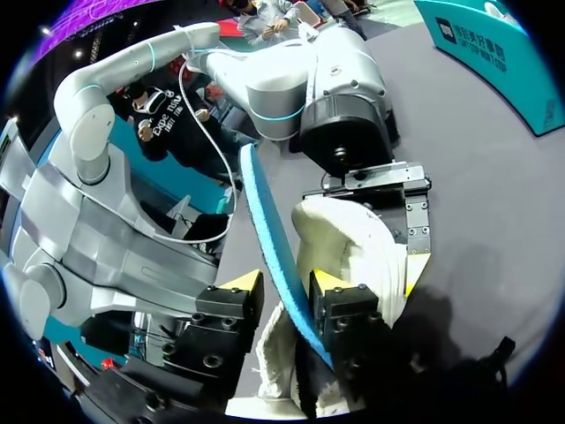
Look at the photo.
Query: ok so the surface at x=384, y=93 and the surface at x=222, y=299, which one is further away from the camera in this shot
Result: The surface at x=384, y=93.
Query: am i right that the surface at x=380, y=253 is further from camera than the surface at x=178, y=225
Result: No.
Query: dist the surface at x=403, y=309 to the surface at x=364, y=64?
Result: 27.2 cm.
